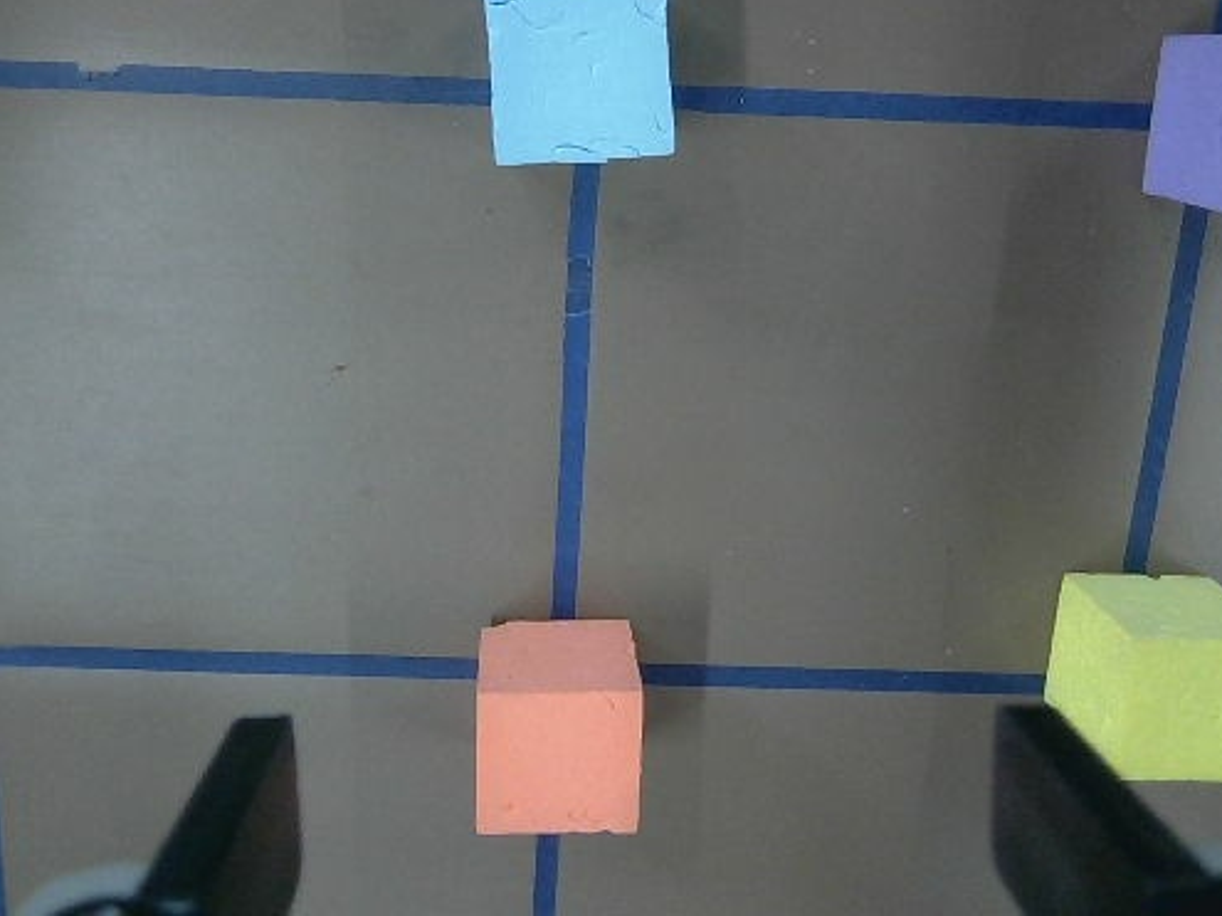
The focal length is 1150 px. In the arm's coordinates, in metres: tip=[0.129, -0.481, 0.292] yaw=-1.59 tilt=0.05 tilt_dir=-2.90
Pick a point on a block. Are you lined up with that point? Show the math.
Block: pixel (556, 680)
Spot straight below the gripper: (574, 349)
Error right in the picture ≈ -0.011 m
Error up in the picture ≈ -0.117 m
Picture right, in the arm's axes = (cos(yaw), sin(yaw)) = (cos(-1.59), sin(-1.59)) = (-0.019, -1.000)
Picture up, in the arm's axes = (-sin(yaw), cos(yaw)) = (1.000, -0.019)
Move = error right × picture right + error up × picture up = -0.011 × (-0.019, -1.000) + (-0.117) × (1.000, -0.019) = (-0.117, 0.013) m
Goal = tip + move = (0.129, -0.481) + (-0.117, 0.013) = (0.012, -0.468) m
Length of the move = √((-0.117)² + 0.013²) = 0.118 m
Lined up (within 0.02 m)? 0.118 ≥ 0.02, so no
